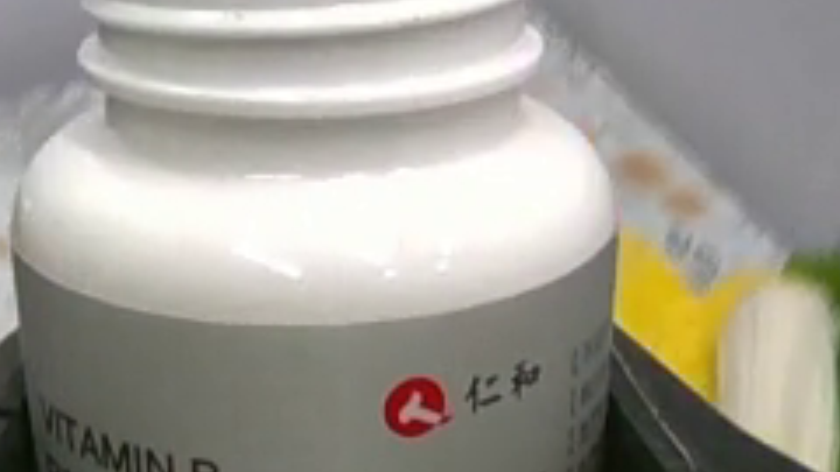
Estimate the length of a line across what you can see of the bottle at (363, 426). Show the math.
Physical span ≈ 4.5 cm
Opposite edges: (33, 426), (603, 426)
Span in pixels = 603 - 33 = 570 px
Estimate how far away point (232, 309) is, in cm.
9.3
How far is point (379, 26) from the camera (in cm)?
9.4
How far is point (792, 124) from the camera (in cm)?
85.6
